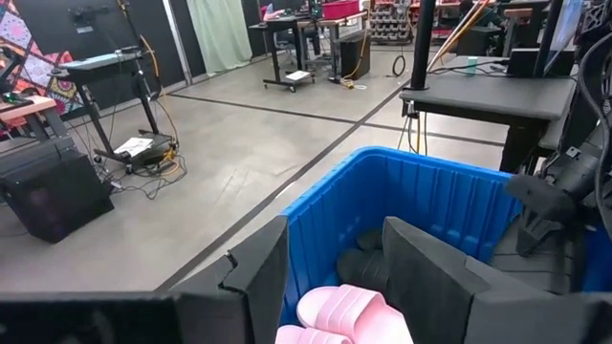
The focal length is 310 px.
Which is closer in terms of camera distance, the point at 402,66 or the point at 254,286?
the point at 254,286

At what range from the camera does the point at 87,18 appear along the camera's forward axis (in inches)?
97.18

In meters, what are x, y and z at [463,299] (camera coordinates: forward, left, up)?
(0.060, -0.030, -0.024)

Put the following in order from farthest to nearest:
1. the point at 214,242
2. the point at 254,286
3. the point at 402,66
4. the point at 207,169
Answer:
1. the point at 402,66
2. the point at 207,169
3. the point at 214,242
4. the point at 254,286

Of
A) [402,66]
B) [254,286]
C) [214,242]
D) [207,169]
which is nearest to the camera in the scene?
[254,286]

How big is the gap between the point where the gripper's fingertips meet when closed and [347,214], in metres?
0.496

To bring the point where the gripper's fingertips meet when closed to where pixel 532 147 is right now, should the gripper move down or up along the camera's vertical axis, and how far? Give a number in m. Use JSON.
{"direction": "up", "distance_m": 0.094}

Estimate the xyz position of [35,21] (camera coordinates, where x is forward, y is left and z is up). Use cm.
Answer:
(228.0, 202.6, 113.9)

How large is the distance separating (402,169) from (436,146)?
2110 mm

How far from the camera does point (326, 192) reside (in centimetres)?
52.5

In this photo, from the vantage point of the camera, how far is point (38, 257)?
1.992m

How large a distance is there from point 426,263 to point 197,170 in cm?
284.6

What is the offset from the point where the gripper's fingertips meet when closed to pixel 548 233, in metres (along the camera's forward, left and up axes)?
(0.219, -0.247, -0.044)

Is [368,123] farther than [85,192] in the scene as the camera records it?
Yes

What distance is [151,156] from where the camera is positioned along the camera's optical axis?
286.5cm

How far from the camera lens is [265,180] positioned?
2.483m

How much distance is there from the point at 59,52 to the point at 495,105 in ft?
10.040

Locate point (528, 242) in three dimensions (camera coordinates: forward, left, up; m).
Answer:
(0.341, -0.244, -0.075)

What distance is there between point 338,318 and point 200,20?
533.9 cm

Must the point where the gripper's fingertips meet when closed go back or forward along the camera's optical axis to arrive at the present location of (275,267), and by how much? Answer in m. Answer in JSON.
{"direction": "back", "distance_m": 0.030}

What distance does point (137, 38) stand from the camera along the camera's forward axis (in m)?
2.703

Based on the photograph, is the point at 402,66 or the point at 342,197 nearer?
the point at 342,197

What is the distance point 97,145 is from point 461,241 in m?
3.578

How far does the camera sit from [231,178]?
2.558 meters

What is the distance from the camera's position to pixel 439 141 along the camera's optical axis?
2.584m

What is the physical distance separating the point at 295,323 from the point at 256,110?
11.563 ft

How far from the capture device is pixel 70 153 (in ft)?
7.145
